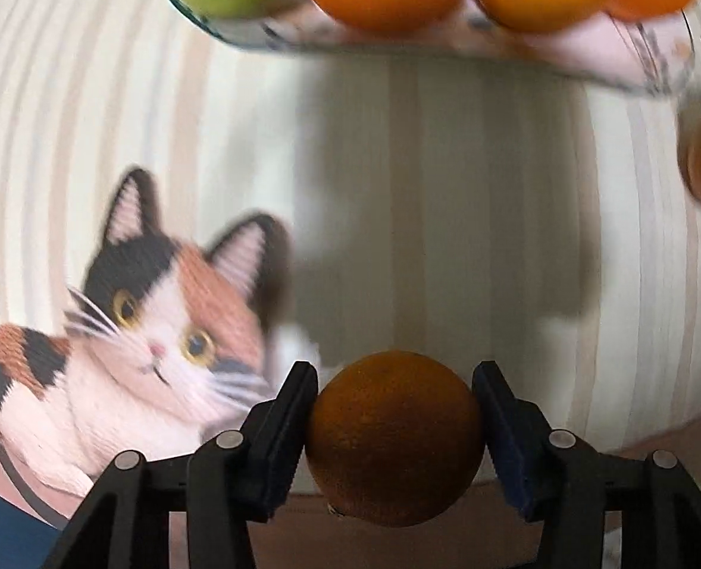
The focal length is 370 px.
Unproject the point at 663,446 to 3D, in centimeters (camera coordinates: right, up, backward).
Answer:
(18.9, -10.5, -14.7)

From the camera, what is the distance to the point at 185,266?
0.469ft

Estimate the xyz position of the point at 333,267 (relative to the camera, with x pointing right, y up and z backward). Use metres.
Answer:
(-0.007, 0.006, -0.142)

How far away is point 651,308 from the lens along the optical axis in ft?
0.46

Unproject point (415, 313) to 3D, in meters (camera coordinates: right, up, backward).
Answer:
(0.026, -0.011, -0.143)

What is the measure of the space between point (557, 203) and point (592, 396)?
0.10 metres

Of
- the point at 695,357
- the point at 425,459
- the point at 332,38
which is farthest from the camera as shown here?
the point at 695,357

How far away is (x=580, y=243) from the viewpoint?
5.47 inches

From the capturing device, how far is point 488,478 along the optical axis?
149mm

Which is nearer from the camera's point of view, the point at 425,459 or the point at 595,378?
the point at 425,459

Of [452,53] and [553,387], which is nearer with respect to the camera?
[452,53]

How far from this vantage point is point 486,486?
149 millimetres

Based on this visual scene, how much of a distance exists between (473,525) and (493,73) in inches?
8.68

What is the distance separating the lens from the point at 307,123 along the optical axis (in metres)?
0.14

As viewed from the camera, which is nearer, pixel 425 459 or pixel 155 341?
pixel 425 459

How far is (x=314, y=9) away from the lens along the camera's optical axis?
4.89 inches

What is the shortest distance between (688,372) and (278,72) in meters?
0.27

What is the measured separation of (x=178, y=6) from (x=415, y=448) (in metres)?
0.18

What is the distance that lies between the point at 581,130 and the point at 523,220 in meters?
0.06

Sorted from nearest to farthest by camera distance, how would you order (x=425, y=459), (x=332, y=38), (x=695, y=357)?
(x=425, y=459)
(x=332, y=38)
(x=695, y=357)

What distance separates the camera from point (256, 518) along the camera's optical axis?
6.8 cm

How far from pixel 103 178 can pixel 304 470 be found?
164 millimetres

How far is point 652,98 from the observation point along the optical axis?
0.429ft
